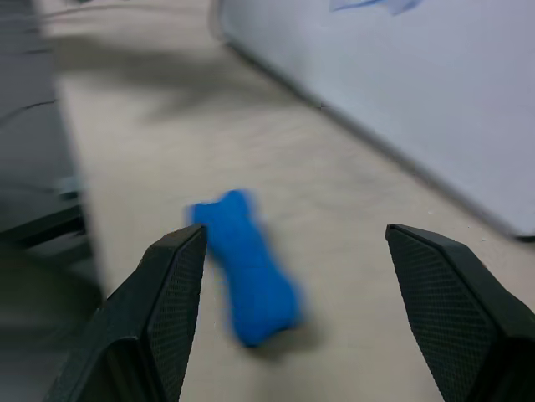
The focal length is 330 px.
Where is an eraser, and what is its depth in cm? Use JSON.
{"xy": [246, 268], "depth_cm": 14.7}
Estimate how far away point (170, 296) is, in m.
0.07
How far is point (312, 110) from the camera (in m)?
0.25
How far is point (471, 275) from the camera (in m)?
0.07
